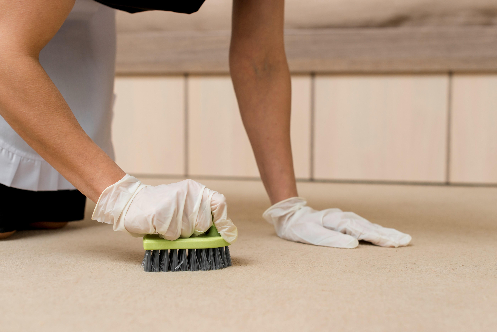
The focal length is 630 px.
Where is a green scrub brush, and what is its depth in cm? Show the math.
Position in the image: (178, 256)
Edges: (143, 257), (229, 251)
Span in pixels = √((229 - 143)² + (257 - 251)²) = 86 px
True span ≈ 10.8 cm
Depth = focal length × true span / span in pixels = 630 × 10.8 / 86 = 79.1 cm
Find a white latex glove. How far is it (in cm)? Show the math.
Position in the image: (328, 226)
Edges: (262, 215), (409, 241)
Span in pixels = √((409 - 262)² + (241 - 215)²) = 149 px
True span ≈ 22.4 cm
Depth = focal length × true span / span in pixels = 630 × 22.4 / 149 = 94.7 cm
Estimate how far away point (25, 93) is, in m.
0.773
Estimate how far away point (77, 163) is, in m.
0.786
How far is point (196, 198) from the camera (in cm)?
78.0
